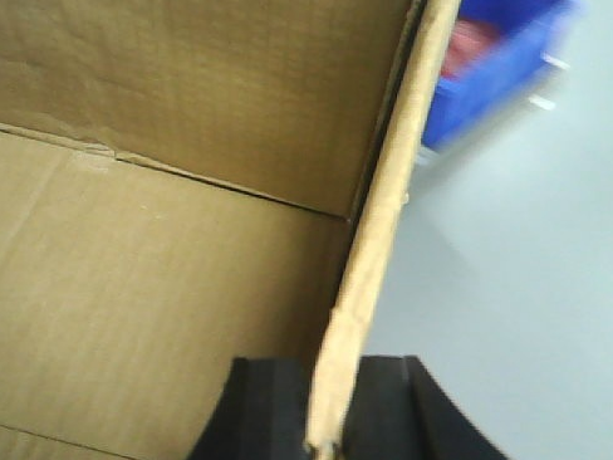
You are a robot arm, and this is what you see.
Q1. How far away from the viewer does pixel (361, 147) sit in cm? Digits only.
A1. 29.6

Q2. Find the depth of pixel (11, 270). Answer in cm. Digits only.
A2. 32.2

Q3. Are the camera and pixel (29, 138) separated by more than 70 centimeters?
A3. No.

Q4. Let me know the depth of pixel (162, 351). Answer in cm. Digits only.
A4. 30.2

Q5. Pixel (94, 268) — depth in cm? Digits only.
A5. 32.2

